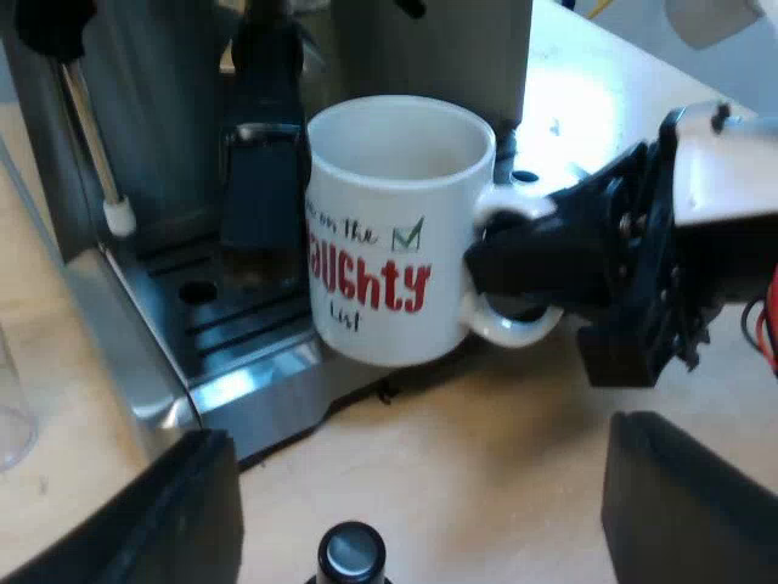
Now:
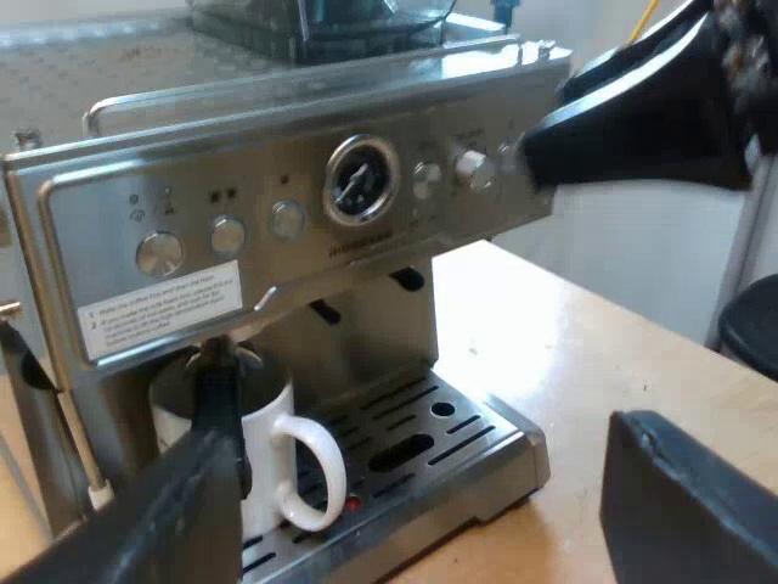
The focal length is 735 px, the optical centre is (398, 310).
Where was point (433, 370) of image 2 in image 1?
[515, 133]
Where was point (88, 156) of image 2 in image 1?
out of view
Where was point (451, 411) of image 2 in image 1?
[534, 179]
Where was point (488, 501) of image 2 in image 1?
hidden
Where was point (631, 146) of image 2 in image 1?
out of view
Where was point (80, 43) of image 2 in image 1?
out of view
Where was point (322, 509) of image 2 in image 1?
hidden
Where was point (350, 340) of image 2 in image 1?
[424, 75]
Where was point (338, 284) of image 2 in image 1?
out of view
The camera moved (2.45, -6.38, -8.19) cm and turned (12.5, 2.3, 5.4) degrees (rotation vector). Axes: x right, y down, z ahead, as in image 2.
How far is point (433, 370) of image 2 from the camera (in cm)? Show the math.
Same point in image 1: (515, 133)
Lens distortion: small
With the camera's turn undone = (515, 133) rotated by (-12.5, -2.3, -5.4) degrees = (473, 289)
Parallax in y = 289 - 370 = -81 px
Pixels from centre = 289 - 310 = -21 px
Depth = (focal length · move down - pixels from centre · move ahead) / parallax = (735 · (-6.38) - (-21) · (-8.19)) / (-81) = (-4689.3 - 171.99) / (-81) = -4861.29 / (-81) = 60.0 cm
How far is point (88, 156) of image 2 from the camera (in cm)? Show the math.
Same point in image 1: out of view, so can't triangulate
Depth ≈ 26.9 cm
